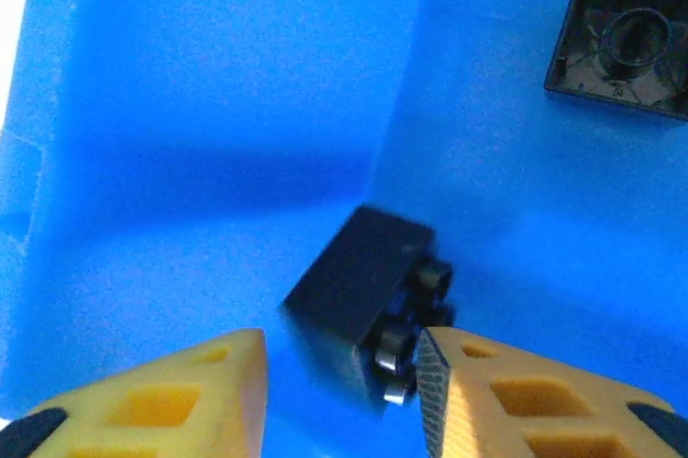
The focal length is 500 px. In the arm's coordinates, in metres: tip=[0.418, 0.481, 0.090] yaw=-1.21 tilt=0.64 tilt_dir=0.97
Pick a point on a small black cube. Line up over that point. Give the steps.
Small black cube: pixel (645, 28)
Where the gripper would land: (376, 329)
Offset right in the image ≈ 0.057 m
Offset up in the image ≈ 0.067 m
Image right, in the arm's axes = (cos(yaw), sin(yaw)) = (cos(-1.21), sin(-1.21)) = (0.353, -0.936)
Image up, in the arm's axes = (-sin(yaw), cos(yaw)) = (0.936, 0.353)
Move = offset right × image right + offset up × image up = 0.057 × (0.353, -0.936) + 0.067 × (0.936, 0.353) = (0.083, -0.030) m
Target = tip + move = (0.418, 0.481) + (0.083, -0.030) = (0.501, 0.451) m
Distance to move = √(0.083² + (-0.030)²) = 0.088 m
Lined up before the move (within 0.02 m)? 0.088 ≥ 0.02, so no
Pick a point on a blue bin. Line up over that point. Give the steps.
Blue bin: pixel (266, 47)
Where the gripper would land: (376, 329)
Offset right in the image ≈ -0.012 m
Offset up in the image ≈ 0.058 m
Image right, in the arm's axes = (cos(yaw), sin(yaw)) = (cos(-1.21), sin(-1.21)) = (0.353, -0.936)
Image up, in the arm's axes = (-sin(yaw), cos(yaw)) = (0.936, 0.353)
Move = offset right × image right + offset up × image up = -0.012 × (0.353, -0.936) + 0.058 × (0.936, 0.353) = (0.050, 0.032) m
Target = tip + move = (0.418, 0.481) + (0.050, 0.032) = (0.468, 0.513) m
Distance to move = √(0.050² + 0.032²) = 0.059 m
Lined up before the move (within 0.02 m)? 0.059 ≥ 0.02, so no
